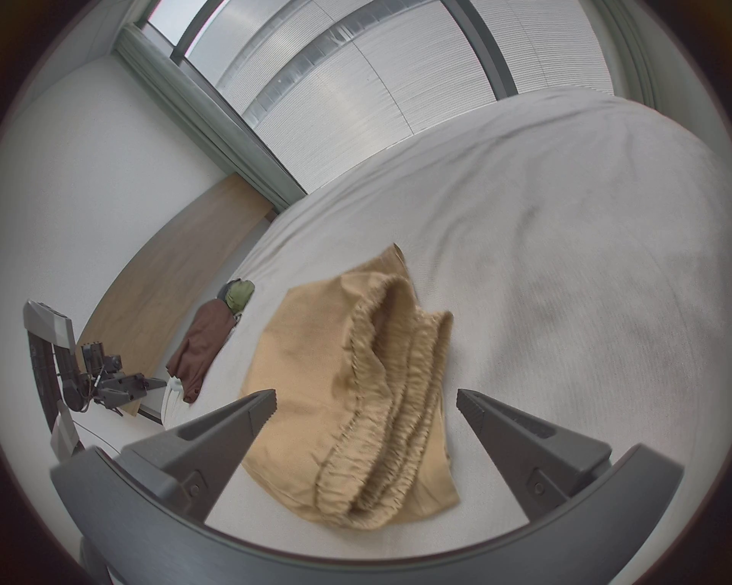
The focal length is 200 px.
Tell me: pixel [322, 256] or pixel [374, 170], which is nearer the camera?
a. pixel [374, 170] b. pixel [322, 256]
b. pixel [322, 256]
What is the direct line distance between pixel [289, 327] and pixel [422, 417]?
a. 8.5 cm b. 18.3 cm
b. 18.3 cm
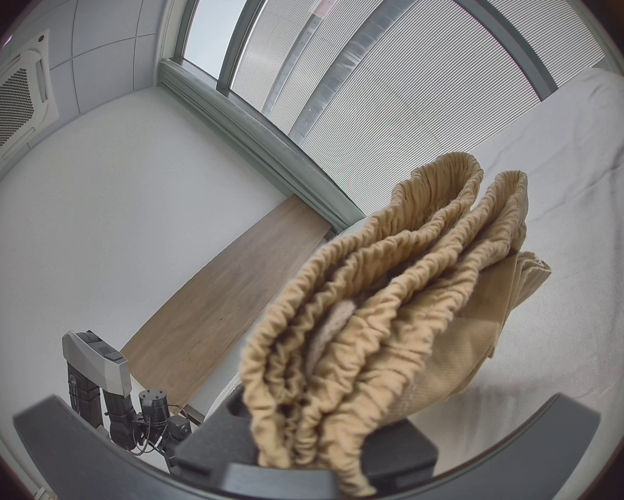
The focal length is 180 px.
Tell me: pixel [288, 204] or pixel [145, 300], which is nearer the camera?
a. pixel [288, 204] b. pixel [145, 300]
b. pixel [145, 300]
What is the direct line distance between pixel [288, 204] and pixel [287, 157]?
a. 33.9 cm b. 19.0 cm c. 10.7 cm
a. 33.9 cm
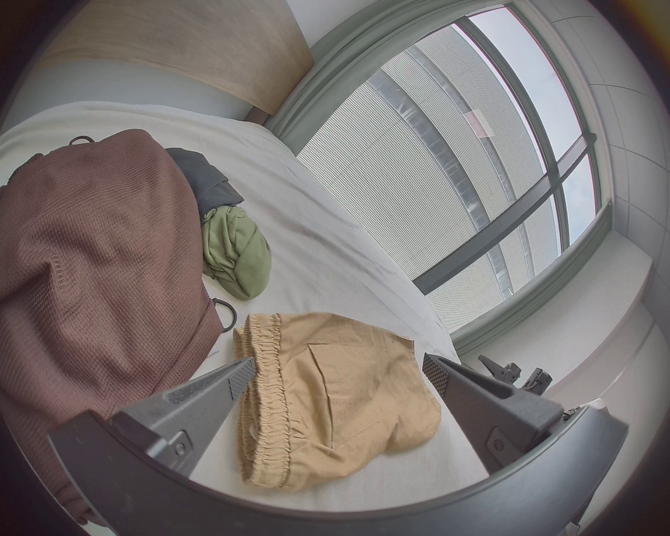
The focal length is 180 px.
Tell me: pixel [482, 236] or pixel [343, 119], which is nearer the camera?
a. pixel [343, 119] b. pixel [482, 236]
a. pixel [343, 119]
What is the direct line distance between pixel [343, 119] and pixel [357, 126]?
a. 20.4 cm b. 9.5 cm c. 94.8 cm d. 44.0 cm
b. 9.5 cm
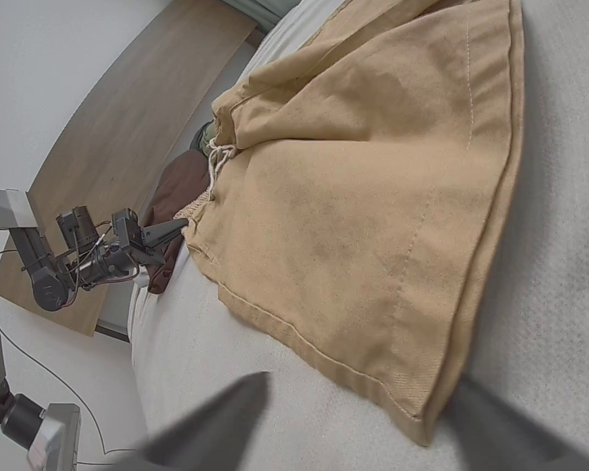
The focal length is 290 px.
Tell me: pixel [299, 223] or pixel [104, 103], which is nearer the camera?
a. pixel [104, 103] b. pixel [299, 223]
b. pixel [299, 223]
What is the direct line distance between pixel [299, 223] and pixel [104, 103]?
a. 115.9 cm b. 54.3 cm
a. 115.9 cm
